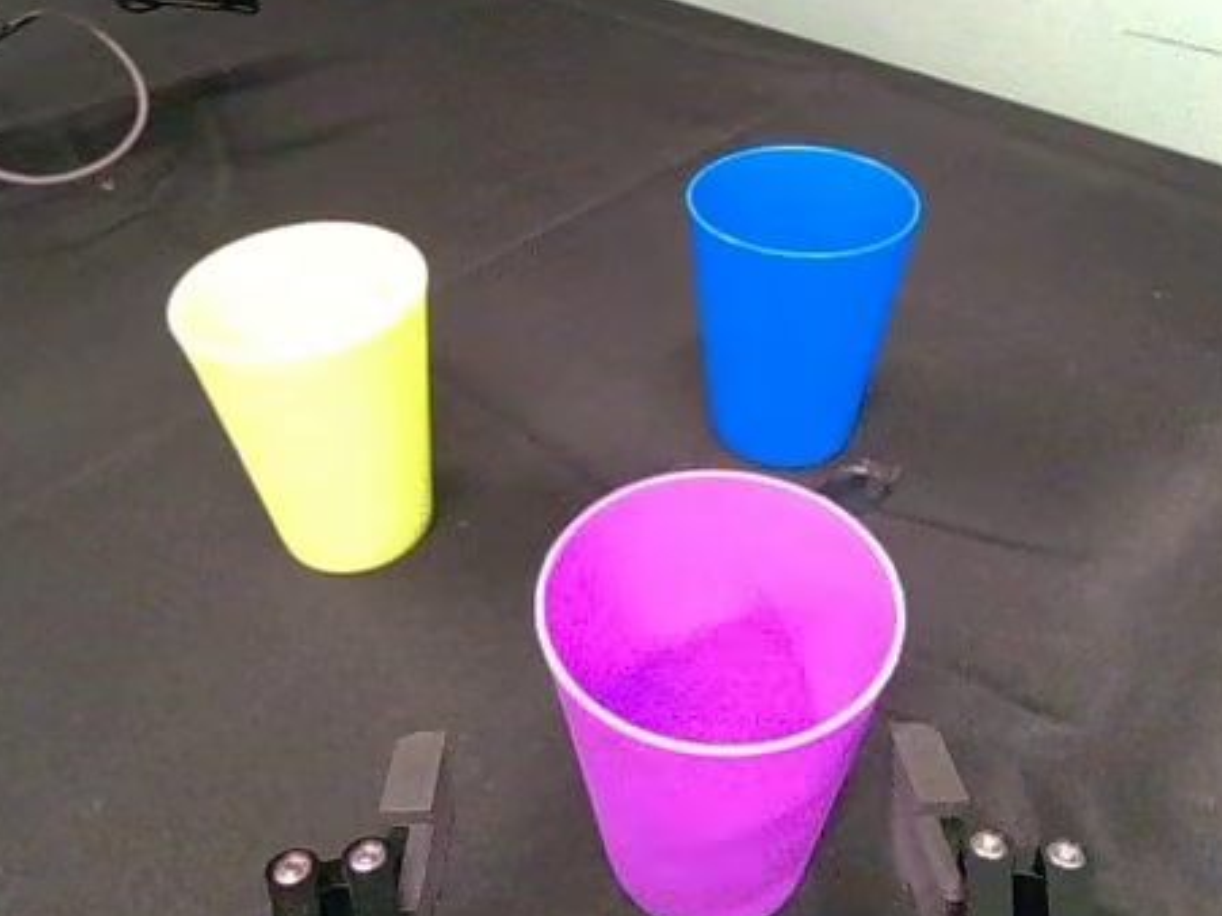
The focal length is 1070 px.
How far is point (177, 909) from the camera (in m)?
0.229
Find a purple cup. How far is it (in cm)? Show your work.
Location: (716, 608)
Edges: (610, 865), (778, 480)
Size in the image = √((778 - 610)² + (865 - 480)²) = 420 px
Physical size ≈ 8.6 cm
Distance from the camera = focal length · physical size / size in the image = 1070 · 8.6 / 420 = 21.9 cm
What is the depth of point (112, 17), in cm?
67.4
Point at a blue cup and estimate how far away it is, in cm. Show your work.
Location: (800, 231)
Edges: (803, 147), (803, 467)
Size in the image = 467 - 147 = 320 px
Physical size ≈ 9.7 cm
Distance from the camera = focal length · physical size / size in the image = 1070 · 9.7 / 320 = 32.4 cm
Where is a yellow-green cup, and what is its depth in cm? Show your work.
Location: (296, 323)
Edges: (296, 226), (304, 562)
Size in the image = √((304 - 296)² + (562 - 226)²) = 336 px
Physical size ≈ 9.3 cm
Distance from the camera = focal length · physical size / size in the image = 1070 · 9.3 / 336 = 29.6 cm
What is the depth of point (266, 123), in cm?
54.4
